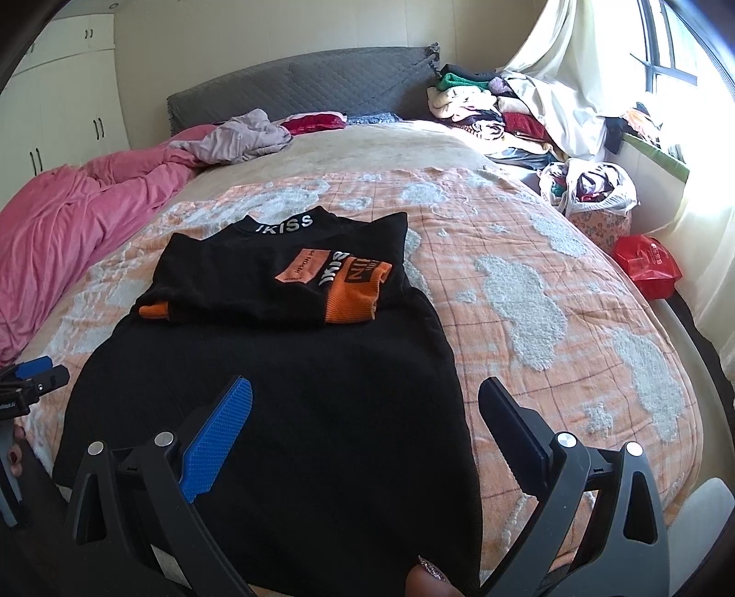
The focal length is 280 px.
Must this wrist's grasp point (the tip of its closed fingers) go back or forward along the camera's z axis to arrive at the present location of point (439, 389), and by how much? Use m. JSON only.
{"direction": "forward", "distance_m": 0.061}

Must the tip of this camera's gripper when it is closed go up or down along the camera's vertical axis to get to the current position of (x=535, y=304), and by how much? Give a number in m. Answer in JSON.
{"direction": "up", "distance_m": 0.033}

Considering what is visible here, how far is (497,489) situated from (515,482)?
0.046 feet

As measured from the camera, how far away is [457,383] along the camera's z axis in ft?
0.634

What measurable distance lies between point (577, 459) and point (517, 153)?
1.718m

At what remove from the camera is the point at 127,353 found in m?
0.232

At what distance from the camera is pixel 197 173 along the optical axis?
1039 mm

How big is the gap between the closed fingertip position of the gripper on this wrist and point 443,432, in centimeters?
8.2

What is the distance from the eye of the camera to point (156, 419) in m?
0.179

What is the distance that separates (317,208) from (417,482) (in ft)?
1.318

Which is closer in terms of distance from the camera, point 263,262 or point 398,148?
point 263,262

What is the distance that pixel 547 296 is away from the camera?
270 millimetres

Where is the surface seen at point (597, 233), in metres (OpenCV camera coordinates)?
(1.120, -0.327, 0.989)

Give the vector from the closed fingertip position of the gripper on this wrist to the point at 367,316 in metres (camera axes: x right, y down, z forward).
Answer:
(0.001, -0.023, 0.130)

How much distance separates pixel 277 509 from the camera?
0.469 ft

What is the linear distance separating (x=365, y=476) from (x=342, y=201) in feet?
1.530

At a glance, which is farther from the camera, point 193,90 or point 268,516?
point 193,90

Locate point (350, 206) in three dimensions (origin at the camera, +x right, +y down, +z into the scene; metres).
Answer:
(-0.026, -0.171, 0.488)

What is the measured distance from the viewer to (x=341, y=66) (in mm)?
1481

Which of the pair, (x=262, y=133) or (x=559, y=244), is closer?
(x=559, y=244)

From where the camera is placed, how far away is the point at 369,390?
202mm

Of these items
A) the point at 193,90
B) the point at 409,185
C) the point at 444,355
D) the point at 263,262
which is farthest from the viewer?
the point at 193,90

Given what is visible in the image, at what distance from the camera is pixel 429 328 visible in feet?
0.772

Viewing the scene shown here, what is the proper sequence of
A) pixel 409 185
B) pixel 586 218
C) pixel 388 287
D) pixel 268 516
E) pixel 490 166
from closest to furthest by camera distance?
pixel 268 516
pixel 388 287
pixel 409 185
pixel 490 166
pixel 586 218

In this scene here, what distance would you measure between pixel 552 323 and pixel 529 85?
1.769m

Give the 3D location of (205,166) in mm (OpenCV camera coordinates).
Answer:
(-759, -639, 1075)

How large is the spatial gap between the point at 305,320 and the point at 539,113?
1758 mm
